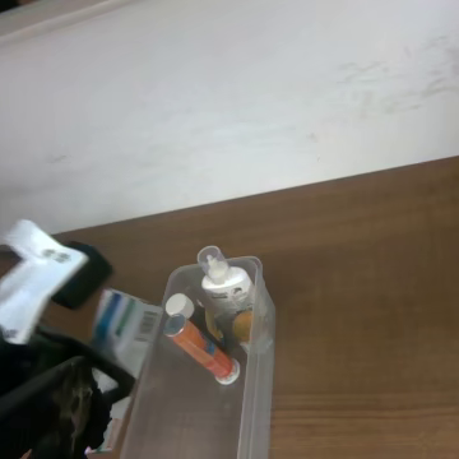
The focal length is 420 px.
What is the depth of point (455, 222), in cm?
61.2
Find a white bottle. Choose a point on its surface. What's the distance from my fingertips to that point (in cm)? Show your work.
Where the fingertips would meet: pixel (291, 380), depth: about 9.5 cm
White bottle: pixel (226, 281), depth: about 52.6 cm
Ahead = object depth - fingertip depth = 52.6 - 9.5 = 43.1 cm
Right of the fingertips: about -8.3 cm
Down from the fingertips: about 3.2 cm
Total distance = sqrt(ahead^2 + right^2 + down^2) = sqrt(43.1^2 + (-8.3)^2 + 3.2^2) = 44.0 cm
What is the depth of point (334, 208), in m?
0.700
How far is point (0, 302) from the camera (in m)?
0.287
